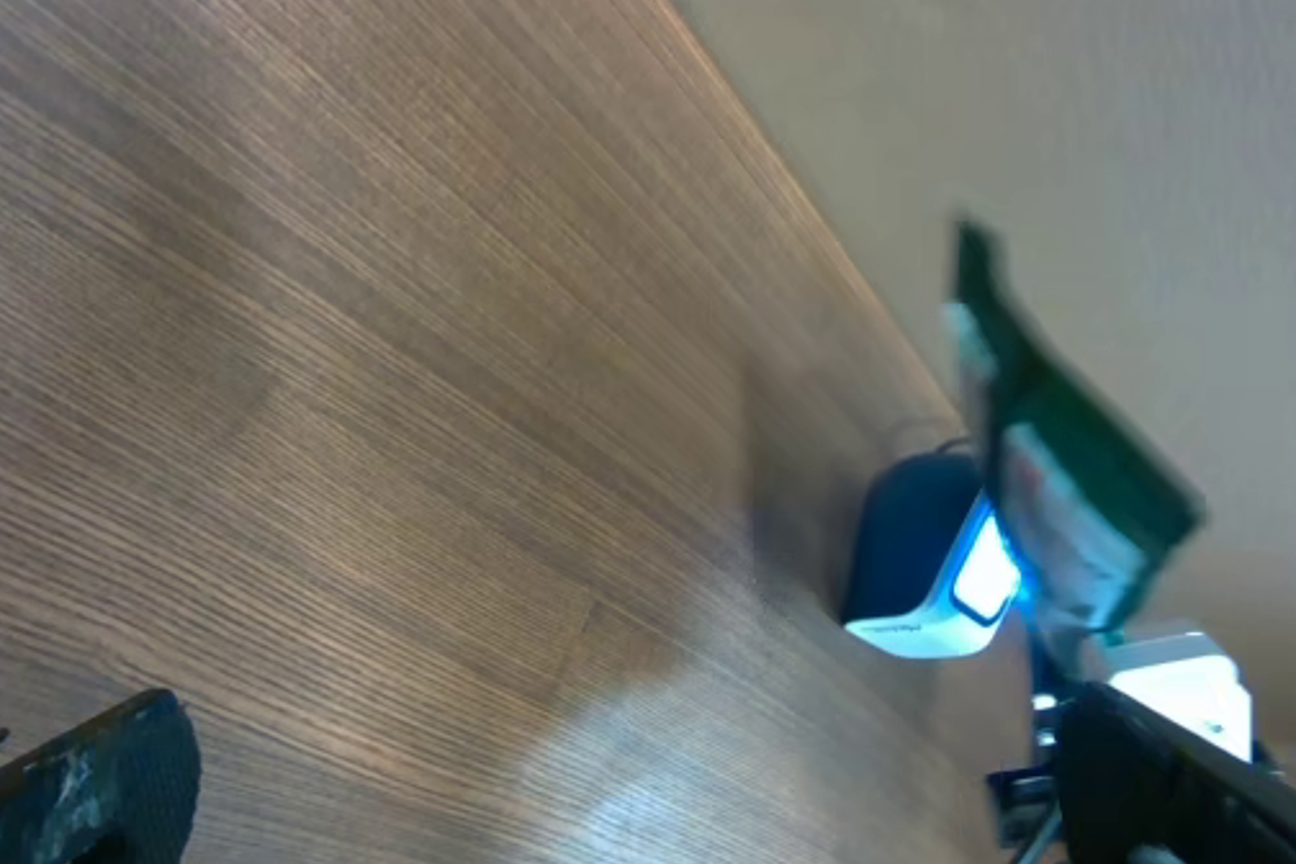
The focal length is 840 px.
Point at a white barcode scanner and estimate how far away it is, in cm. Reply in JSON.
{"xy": [934, 569], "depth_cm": 46.2}
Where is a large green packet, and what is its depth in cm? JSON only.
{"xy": [1096, 505], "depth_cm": 26.3}
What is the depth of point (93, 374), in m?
0.237
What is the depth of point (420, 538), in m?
0.307
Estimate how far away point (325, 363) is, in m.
0.286
